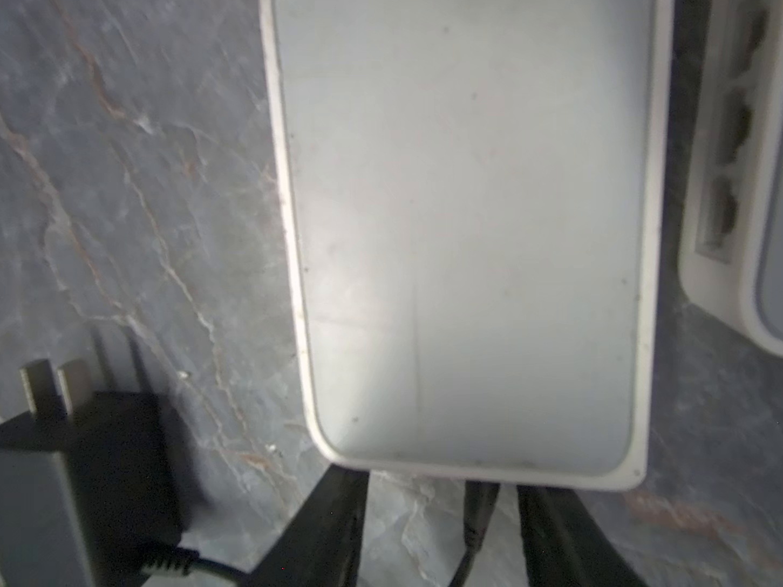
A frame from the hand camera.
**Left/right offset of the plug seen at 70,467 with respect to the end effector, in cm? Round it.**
Close to 9 cm left.

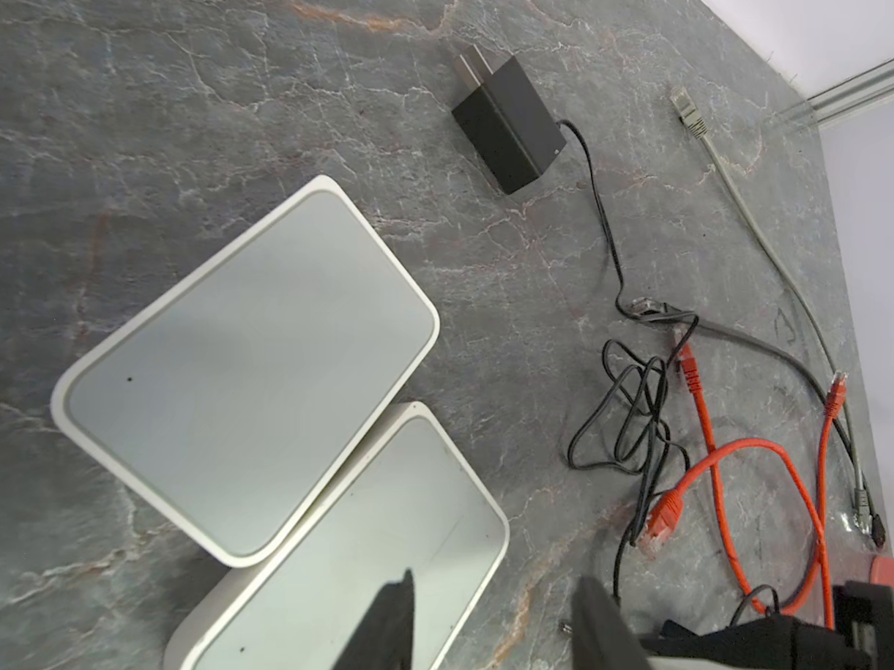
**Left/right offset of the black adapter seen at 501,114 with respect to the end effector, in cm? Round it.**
Close to 1 cm right.

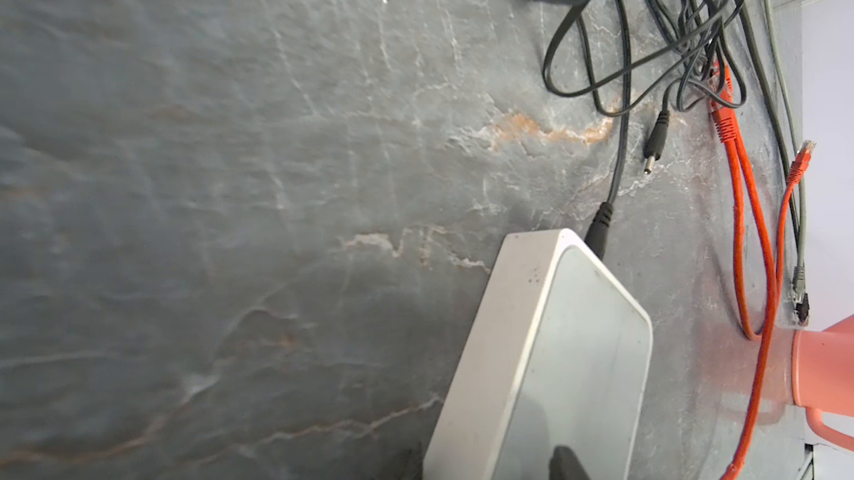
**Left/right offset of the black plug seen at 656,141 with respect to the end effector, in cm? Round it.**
Close to 10 cm right.

